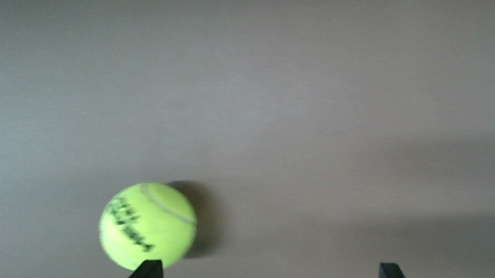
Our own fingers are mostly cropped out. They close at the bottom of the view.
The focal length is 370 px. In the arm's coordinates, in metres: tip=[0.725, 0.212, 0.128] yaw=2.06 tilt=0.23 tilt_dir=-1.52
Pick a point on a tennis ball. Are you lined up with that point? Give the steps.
Tennis ball: pixel (149, 221)
Going straight down, the gripper lands at: (319, 207)
Offset right in the picture ~ -0.119 m
Offset up in the picture ~ -0.004 m
Picture right, in the arm's axes = (cos(yaw), sin(yaw)) = (cos(2.06), sin(2.06)) = (-0.470, 0.883)
Picture up, in the arm's axes = (-sin(yaw), cos(yaw)) = (-0.883, -0.470)
Move = offset right * picture right + offset up * picture up = -0.119 * (-0.470, 0.883) + (-0.004) * (-0.883, -0.470) = (0.059, -0.103) m
Goal = tip + move = (0.725, 0.212) + (0.059, -0.103) = (0.784, 0.109) m
Distance to move = sqrt(0.059**2 + (-0.103)**2) = 0.119 m
Lined up (within 0.02 m)? 0.119 >= 0.02, so no
